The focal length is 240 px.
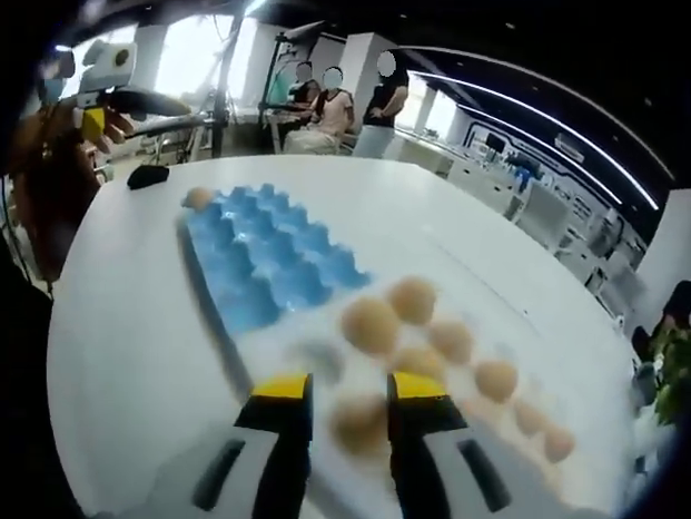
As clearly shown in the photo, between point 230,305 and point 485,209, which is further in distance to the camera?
point 485,209

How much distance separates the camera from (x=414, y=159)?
309.8 cm

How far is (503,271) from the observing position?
382mm

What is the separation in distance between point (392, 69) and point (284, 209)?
184.8 centimetres

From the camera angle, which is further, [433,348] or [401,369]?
[433,348]

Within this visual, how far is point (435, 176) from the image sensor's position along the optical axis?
0.922m

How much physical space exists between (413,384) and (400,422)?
0.082 ft

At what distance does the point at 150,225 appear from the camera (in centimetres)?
24.5

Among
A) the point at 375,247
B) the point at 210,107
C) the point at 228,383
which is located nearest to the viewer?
the point at 228,383

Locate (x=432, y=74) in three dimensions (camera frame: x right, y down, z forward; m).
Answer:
(2.093, -4.581, 4.119)

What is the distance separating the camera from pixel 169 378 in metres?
0.121

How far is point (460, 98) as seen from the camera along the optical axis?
4962 millimetres

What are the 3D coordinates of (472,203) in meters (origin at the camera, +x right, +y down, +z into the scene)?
(0.455, -0.205, 0.740)

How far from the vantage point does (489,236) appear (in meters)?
0.509

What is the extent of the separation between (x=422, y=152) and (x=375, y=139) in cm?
171.5

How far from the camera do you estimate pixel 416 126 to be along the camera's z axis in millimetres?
5386

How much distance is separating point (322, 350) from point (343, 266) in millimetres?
105

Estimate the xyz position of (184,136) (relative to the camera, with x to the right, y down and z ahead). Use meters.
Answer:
(-1.379, -1.056, 1.441)

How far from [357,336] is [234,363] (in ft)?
0.317

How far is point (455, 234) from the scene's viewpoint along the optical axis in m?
0.451

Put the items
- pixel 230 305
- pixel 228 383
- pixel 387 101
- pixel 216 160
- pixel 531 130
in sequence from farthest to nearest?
pixel 531 130 → pixel 387 101 → pixel 216 160 → pixel 230 305 → pixel 228 383

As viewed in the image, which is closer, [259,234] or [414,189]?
[259,234]

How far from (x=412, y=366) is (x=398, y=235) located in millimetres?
263
